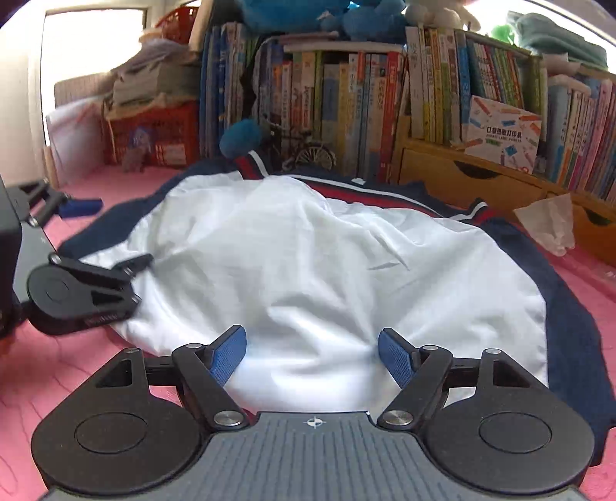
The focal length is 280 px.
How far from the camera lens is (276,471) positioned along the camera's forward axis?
0.137 ft

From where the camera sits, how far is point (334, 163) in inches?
18.31

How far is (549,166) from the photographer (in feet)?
1.08

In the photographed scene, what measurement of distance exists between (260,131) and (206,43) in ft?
0.69

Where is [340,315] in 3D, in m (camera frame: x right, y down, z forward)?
(0.014, 0.027, 0.150)

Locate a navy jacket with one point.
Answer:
(331, 262)

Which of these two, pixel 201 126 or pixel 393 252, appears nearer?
pixel 393 252

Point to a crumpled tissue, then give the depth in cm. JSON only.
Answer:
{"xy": [551, 224], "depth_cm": 31.9}

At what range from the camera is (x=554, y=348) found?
151mm

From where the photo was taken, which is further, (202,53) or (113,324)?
(202,53)

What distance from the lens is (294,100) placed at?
44.5 cm

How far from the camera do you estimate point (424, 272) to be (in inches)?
6.43

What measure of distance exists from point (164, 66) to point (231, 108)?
163mm

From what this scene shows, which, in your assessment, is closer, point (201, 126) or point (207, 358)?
point (207, 358)

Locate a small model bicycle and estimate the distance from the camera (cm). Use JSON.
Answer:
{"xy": [308, 154], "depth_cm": 46.7}

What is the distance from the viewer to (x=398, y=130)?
394 mm

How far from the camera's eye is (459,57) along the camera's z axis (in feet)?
1.10

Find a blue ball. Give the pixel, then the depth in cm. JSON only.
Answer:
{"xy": [241, 137], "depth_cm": 44.1}

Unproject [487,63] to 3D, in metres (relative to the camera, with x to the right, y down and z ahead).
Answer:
(0.285, -0.330, 0.323)

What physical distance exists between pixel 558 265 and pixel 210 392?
42.5 cm

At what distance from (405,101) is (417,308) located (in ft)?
1.28
